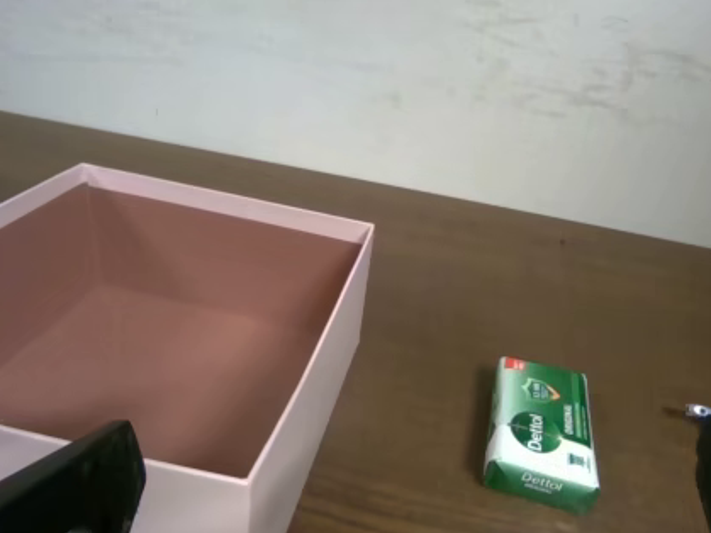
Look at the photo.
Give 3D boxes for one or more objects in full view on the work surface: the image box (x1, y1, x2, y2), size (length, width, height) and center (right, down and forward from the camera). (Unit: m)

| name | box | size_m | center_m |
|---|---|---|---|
| green Dettol soap box | [484, 356, 599, 513] | [0.080, 0.056, 0.028] | [0.103, 0.096, 0.310] |

